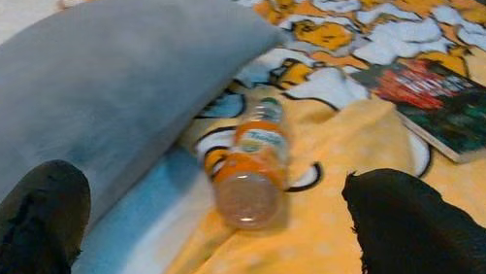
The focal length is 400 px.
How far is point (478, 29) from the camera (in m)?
0.70
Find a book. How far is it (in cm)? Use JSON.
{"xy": [451, 111], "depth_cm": 48.2}
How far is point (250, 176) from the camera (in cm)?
30.6
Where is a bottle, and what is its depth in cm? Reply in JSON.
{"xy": [250, 180], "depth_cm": 30.6}
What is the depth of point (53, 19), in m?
0.42
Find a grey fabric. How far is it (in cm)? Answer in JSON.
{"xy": [95, 87], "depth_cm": 32.9}
